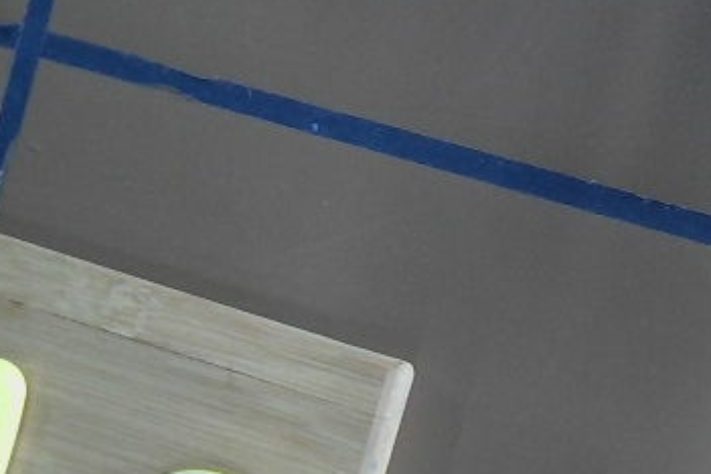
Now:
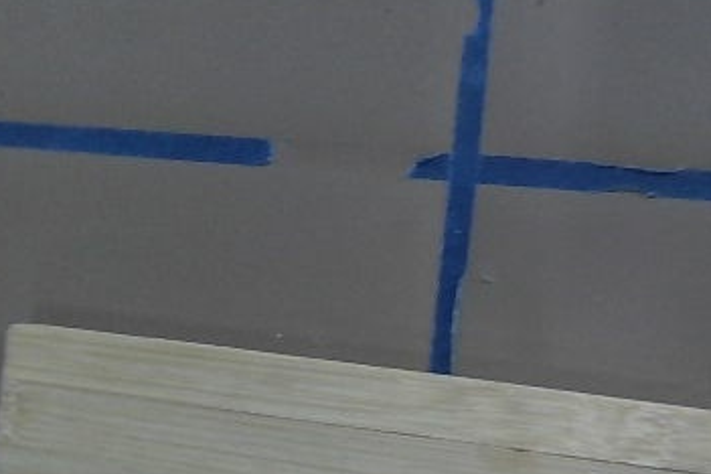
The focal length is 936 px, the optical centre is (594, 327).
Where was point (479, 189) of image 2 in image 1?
[41, 63]
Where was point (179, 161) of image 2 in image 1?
out of view
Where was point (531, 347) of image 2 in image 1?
[62, 214]
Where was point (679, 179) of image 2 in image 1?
[212, 87]
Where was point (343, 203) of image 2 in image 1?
out of view
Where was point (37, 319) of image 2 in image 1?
out of view
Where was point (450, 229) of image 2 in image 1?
[10, 95]
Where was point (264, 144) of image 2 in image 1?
out of view
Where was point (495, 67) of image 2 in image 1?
out of view
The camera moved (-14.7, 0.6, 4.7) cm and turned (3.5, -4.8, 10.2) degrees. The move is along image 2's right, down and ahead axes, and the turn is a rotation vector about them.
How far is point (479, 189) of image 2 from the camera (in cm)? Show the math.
Match in image 1: (41, 63)
Lens distortion: small
With the camera's turn undone = (41, 63) rotated by (-3.5, 4.8, -10.2) degrees = (117, 223)
Shift in x = 117 - 479 = -362 px
Pixels from centre = 117 - 594 = -477 px
Depth = (focal length * move right - pixels from centre * move ahead) / shift = (936 * (-14.7) - (-477) * 4.7) / (-362) = (-13759.2 - (-2241.9)) / (-362) = -11517.3 / (-362) = 31.8 cm
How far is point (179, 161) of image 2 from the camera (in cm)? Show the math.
Match in image 1: out of view, so can't triangulate
Estimated depth ~ 34.0 cm
